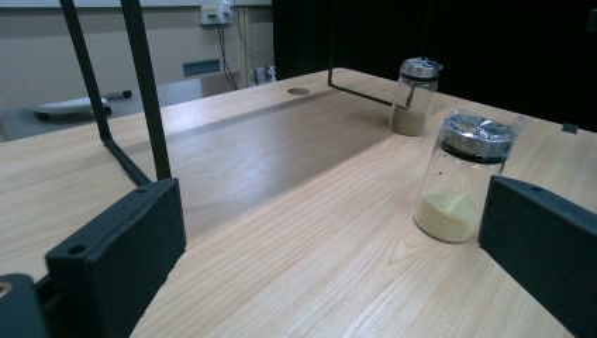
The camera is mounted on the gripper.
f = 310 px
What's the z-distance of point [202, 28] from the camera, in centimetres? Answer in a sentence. Seen from the camera, point [202, 28] lies at a depth of 162 centimetres.
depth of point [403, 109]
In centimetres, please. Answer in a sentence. The range from the camera to point [403, 109] is 49 centimetres.
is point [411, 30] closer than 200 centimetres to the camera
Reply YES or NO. YES.
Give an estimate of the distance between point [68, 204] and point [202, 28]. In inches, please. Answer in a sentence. Measured point to point, point [68, 204] and point [202, 28] are 61 inches apart.
